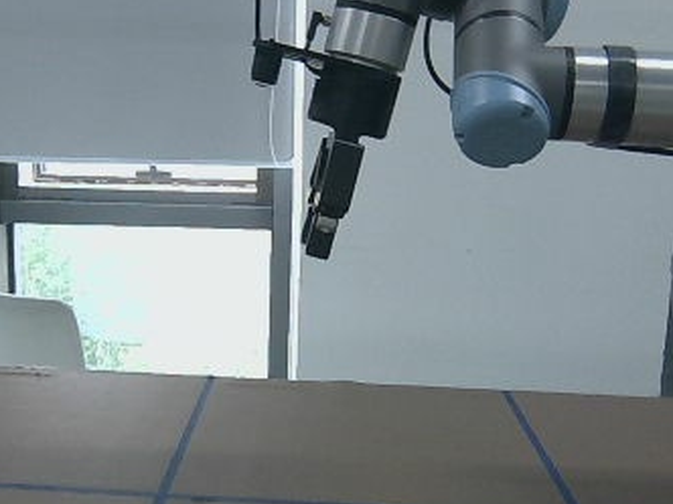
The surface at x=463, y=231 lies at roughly 2.43 m from the camera.
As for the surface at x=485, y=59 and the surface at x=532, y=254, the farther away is the surface at x=532, y=254.
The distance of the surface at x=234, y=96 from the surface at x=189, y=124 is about 0.14 m.
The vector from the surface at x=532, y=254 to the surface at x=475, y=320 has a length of 0.22 m.
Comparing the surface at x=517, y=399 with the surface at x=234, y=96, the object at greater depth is the surface at x=234, y=96.
